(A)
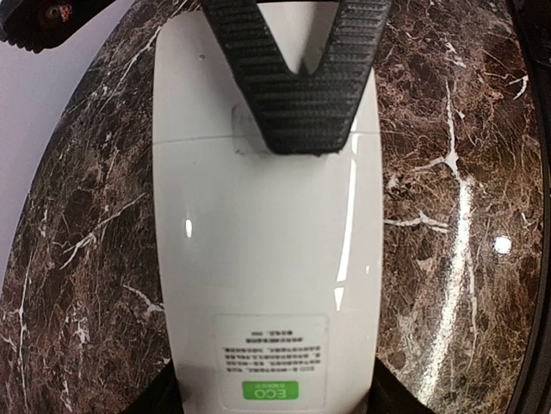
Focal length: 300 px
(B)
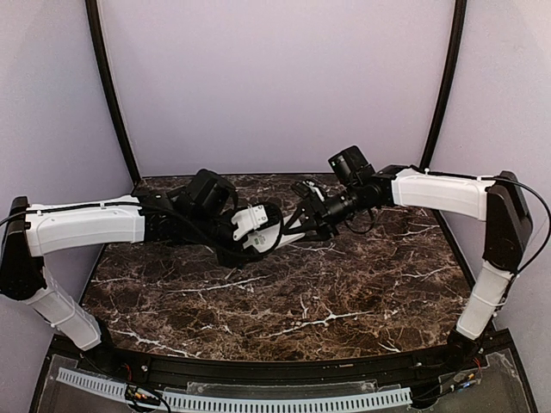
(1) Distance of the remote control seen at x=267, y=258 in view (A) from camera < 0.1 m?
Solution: yes
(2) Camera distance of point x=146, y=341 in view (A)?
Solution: approximately 0.267 m
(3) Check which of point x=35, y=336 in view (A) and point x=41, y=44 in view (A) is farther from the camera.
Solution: point x=35, y=336 in view (A)
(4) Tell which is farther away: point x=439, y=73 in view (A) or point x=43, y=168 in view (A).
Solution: point x=43, y=168 in view (A)
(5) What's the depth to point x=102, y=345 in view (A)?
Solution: approximately 0.278 m
